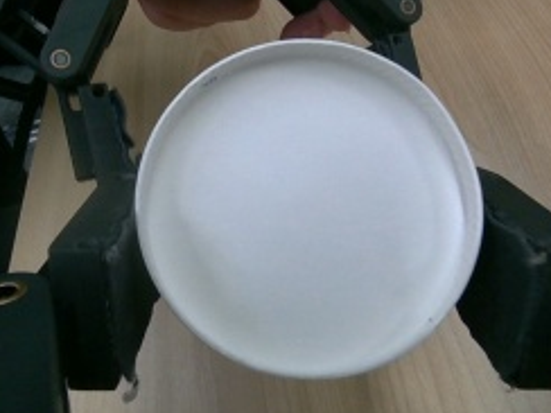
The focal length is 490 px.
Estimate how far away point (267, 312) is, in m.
0.08
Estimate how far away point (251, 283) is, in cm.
7.7
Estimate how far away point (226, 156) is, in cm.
8.1
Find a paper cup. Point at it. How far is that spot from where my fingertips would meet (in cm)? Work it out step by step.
Where the fingertips would meet: at (297, 199), depth ≈ 11.2 cm
Paper cup: at (310, 199), depth ≈ 7.9 cm
Ahead = object depth - fingertip depth = 7.9 - 11.2 = -3.3 cm
Right of the fingertips ≈ -0.1 cm
Down from the fingertips ≈ -0.2 cm
Total distance = √(ahead² + right² + down²) = √((-3.3)² + (-0.1)² + (-0.2)²) = 3.3 cm
